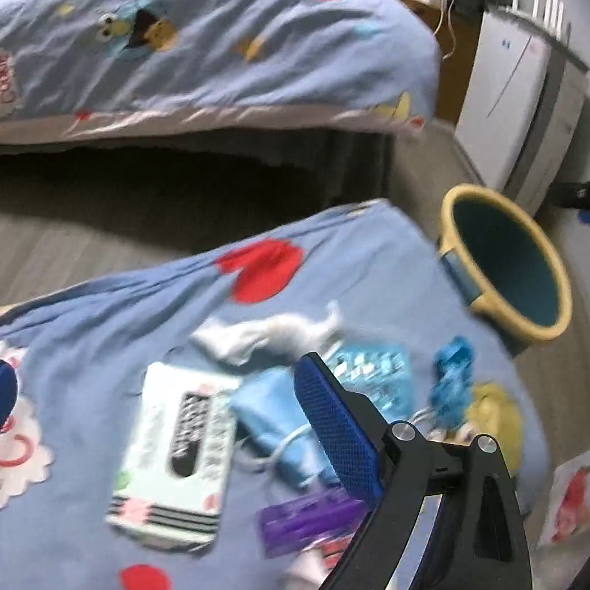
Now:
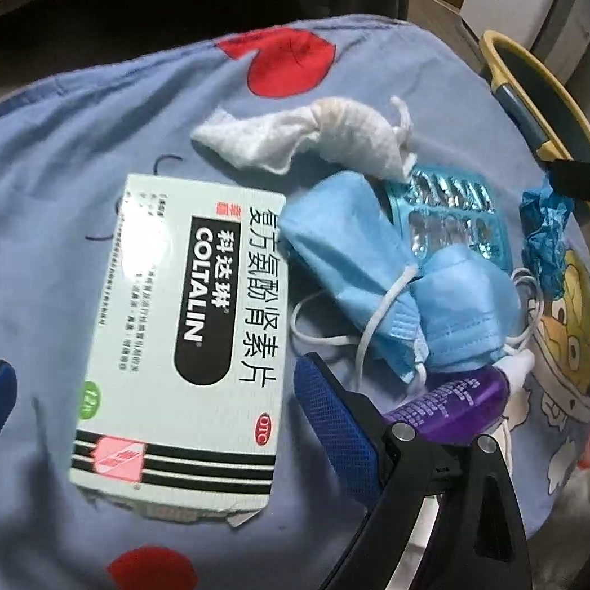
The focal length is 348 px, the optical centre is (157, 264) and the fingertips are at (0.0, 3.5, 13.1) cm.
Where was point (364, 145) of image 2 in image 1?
[296, 346]
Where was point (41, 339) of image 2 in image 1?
[96, 448]
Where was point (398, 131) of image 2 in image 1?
[323, 332]
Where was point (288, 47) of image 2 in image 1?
[266, 259]
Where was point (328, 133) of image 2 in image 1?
[274, 339]
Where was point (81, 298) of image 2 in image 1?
[120, 429]
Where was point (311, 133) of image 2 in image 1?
[264, 339]
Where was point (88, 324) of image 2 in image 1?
[122, 442]
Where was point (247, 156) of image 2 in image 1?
[222, 353]
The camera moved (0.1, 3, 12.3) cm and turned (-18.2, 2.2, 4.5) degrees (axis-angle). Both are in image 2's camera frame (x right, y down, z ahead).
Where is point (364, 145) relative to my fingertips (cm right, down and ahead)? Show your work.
Match in image 1: (296, 346)
Lens distortion: too large to triangulate
Depth: about 13.6 cm
Right of the camera: about 9.8 cm
Down from the camera: about -5.6 cm
Offset = (right, down, depth) - fingertips = (9.8, -5.6, 13.6) - (0.0, 3.5, 13.1) = (9.8, -9.1, 0.5) cm
Between the fingers? no
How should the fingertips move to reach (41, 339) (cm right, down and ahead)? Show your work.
Match in image 1: (96, 448)
Lens distortion: noticeable, but triangulation still works here
Without the rotation = (96, 448) rotated by (18.2, -2.2, -4.5) degrees = (98, 328)
Shift in x = 98 - 41 = 57 px
Pixels from centre = 98 - 157 = -59 px
Depth = (focal length * move right - pixels from centre * move ahead) / shift = (348 * 0.1 - (-59) * 12.3) / 57 = (34.8 - (-725.7)) / 57 = 760.5 / 57 = 13.3 cm
Right of the camera: about -4.7 cm
Down from the camera: about 3.1 cm
Offset = (right, down, depth) - fingertips = (-4.7, 3.1, 13.3) - (0.0, 3.5, 13.1) = (-4.7, -0.4, 0.2) cm
Between the fingers? maybe
